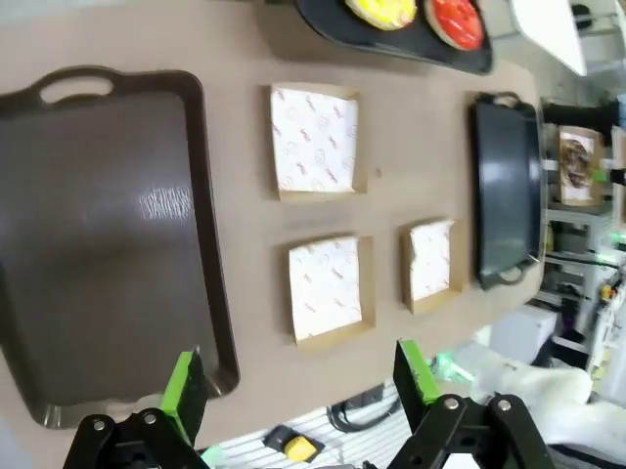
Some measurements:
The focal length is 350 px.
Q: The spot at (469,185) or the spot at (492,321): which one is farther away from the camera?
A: spot at (492,321)
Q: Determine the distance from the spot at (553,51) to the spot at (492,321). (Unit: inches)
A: 32.3
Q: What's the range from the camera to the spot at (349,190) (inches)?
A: 19.4
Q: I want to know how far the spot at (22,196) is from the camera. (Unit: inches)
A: 11.6
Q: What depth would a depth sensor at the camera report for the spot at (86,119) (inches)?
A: 12.6
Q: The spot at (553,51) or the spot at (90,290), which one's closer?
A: spot at (90,290)
